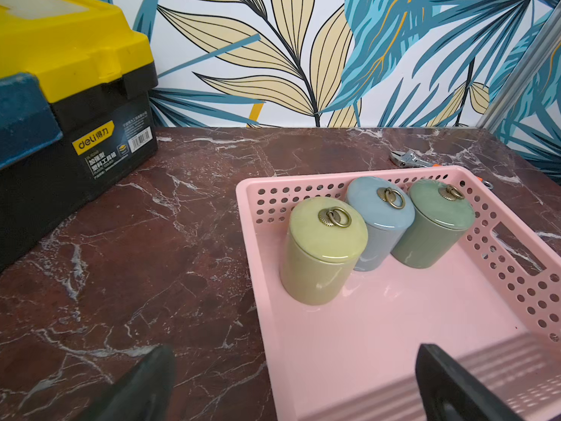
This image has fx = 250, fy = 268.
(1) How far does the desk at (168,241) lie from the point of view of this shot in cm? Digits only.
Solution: 32.0
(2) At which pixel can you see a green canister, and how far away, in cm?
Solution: (431,224), 28.3 centimeters
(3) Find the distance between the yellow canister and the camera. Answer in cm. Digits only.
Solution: 22.5
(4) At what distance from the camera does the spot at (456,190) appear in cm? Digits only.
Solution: 30.4
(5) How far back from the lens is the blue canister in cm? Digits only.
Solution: 26.2
